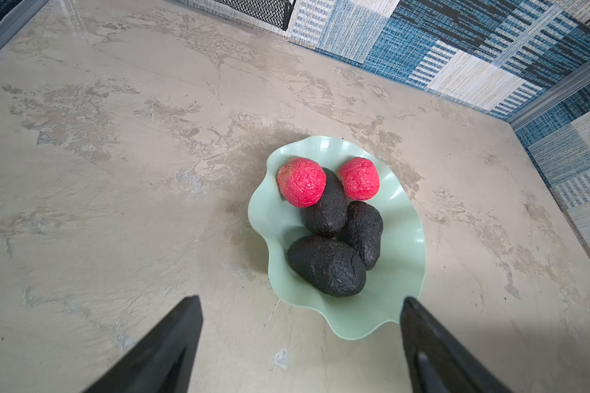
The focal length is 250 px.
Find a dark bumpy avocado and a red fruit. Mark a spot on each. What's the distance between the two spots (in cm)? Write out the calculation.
Dark bumpy avocado: pixel (321, 258), depth ≈ 26.8 cm
Red fruit: pixel (301, 177), depth ≈ 28.8 cm
Difference in the image plane ≈ 8.5 cm
Depth difference = 28.8 - 26.8 = 2.0 cm
Straight-line distance = √(difference in the image plane² + depth difference²) = √(8.5² + 2.0²) = 8.7 cm
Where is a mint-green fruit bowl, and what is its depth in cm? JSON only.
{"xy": [355, 314], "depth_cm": 25.5}
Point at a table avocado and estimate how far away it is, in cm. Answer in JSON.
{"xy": [323, 216], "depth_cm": 29.8}
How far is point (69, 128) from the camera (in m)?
0.29
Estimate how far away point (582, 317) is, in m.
0.45
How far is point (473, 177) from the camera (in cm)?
54.8
